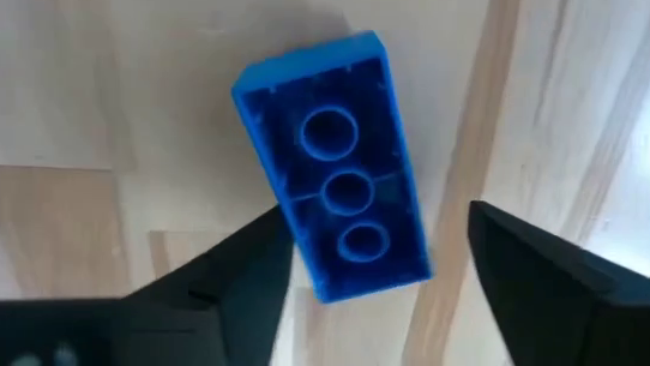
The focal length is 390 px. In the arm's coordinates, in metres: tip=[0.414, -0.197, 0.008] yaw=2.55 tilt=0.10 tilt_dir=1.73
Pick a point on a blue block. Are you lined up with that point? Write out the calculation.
Blue block: pixel (347, 180)
Where the gripper would land: (386, 216)
Gap right in the picture ≈ -0.011 m
Gap up in the picture ≈ 0.017 m
Picture right, in the arm's axes = (cos(yaw), sin(yaw)) = (cos(2.55), sin(2.55)) = (-0.830, 0.558)
Picture up, in the arm's axes = (-sin(yaw), cos(yaw)) = (-0.558, -0.830)
Move = gap right · picture right + gap up · picture up = -0.011 · (-0.830, 0.558) + 0.017 · (-0.558, -0.830) = (0.000, -0.020) m
Target = tip + move = (0.414, -0.197) + (0.000, -0.020) = (0.414, -0.217) m
Length of the move = √(0.000² + (-0.020)²) = 0.02000 m
Lined up (within 0.02 m)? 0.02000 ≥ 0.02, so no
